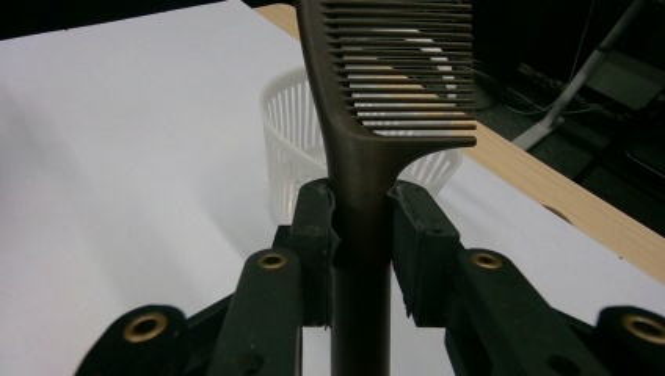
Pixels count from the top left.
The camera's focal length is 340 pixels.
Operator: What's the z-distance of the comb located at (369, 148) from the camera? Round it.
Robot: Approximately 0.08 meters.
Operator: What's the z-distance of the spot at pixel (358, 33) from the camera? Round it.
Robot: Approximately 0.08 meters.
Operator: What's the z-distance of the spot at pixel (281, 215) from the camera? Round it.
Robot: Approximately 0.27 meters.
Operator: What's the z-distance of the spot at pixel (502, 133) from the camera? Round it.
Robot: Approximately 1.49 meters.
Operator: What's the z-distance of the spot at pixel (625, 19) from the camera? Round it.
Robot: Approximately 1.13 meters.
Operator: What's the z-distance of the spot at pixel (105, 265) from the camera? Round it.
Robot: Approximately 0.24 meters.
